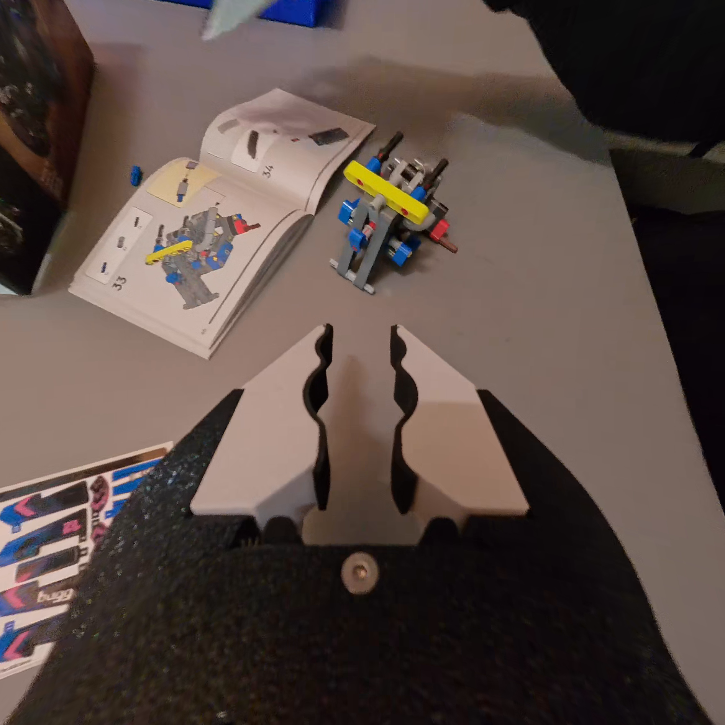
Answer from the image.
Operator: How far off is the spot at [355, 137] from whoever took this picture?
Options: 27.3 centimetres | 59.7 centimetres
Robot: 27.3 centimetres
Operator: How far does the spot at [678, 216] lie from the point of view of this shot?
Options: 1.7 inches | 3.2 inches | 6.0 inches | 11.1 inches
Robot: 11.1 inches
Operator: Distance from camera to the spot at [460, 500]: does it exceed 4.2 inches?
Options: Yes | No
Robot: No
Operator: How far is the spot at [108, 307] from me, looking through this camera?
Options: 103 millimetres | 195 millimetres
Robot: 195 millimetres
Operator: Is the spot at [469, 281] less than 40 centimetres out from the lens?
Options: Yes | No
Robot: Yes
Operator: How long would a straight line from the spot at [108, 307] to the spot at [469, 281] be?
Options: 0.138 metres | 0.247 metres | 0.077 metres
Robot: 0.247 metres
